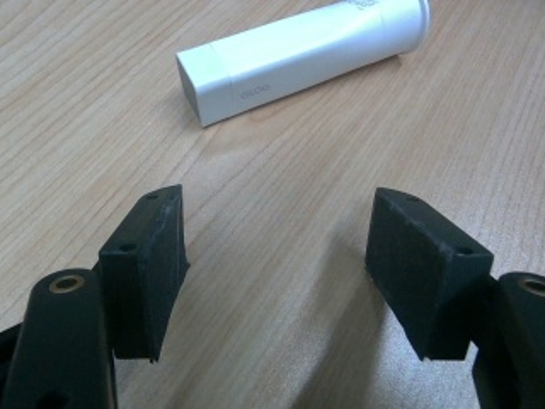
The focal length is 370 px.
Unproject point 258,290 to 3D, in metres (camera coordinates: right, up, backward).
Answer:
(-0.004, -0.024, -0.104)

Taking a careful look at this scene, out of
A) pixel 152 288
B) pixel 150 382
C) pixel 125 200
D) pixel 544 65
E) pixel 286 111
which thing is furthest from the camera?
pixel 544 65

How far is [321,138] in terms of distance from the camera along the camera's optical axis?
13.1cm

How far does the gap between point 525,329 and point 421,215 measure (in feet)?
0.10

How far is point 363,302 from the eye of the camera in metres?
0.10

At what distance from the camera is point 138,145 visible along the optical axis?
4.86 inches

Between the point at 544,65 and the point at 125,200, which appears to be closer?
the point at 125,200

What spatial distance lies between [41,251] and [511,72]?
0.18 meters

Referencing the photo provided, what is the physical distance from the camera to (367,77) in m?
0.15

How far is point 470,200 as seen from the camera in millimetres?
124

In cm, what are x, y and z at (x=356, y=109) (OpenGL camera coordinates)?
(3.1, 3.5, -13.9)

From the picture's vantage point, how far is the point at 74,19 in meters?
0.15

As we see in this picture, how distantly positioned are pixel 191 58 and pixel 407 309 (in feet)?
0.31

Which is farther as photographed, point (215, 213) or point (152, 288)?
point (215, 213)

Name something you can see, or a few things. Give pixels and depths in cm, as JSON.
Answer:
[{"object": "tube", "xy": [300, 57], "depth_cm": 12.5}]

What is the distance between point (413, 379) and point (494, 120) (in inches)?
3.91

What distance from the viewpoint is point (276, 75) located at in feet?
0.41

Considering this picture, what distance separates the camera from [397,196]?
0.09 m
